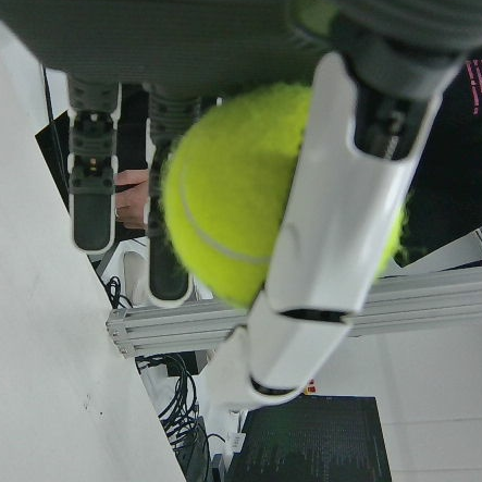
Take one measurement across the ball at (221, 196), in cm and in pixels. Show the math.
Real span: about 4.2 cm
Edge pixels: (200, 281), (249, 93)
Span in pixels = sqrt((249 - 200)^2 + (281 - 93)^2) = 194 px
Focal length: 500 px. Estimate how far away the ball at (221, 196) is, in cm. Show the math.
Depth = focal length * real span / span in pixels = 500 * 4.2 / 194 = 10.8 cm
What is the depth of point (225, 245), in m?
0.10
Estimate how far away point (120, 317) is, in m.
0.69
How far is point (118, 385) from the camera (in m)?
0.69
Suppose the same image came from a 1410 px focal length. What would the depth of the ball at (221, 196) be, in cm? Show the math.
Depth = focal length * real span / span in pixels = 1410 * 4.2 / 194 = 30.5 cm
